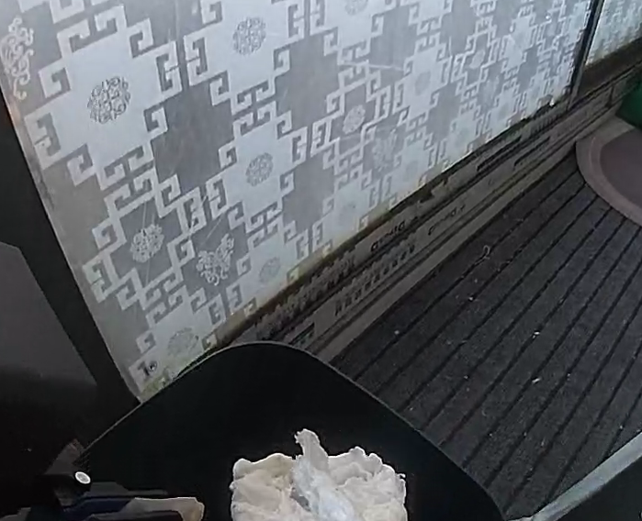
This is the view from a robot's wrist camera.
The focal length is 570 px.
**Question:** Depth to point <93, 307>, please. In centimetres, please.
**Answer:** approximately 37.8 cm

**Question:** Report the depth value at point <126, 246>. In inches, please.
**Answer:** approximately 14.9 in

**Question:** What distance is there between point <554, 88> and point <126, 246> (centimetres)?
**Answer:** approximately 76.5 cm

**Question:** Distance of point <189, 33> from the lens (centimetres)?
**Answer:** approximately 33.1 cm

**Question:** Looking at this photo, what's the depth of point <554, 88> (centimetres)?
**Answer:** approximately 86.6 cm

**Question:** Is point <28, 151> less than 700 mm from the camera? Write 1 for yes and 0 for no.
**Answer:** 1

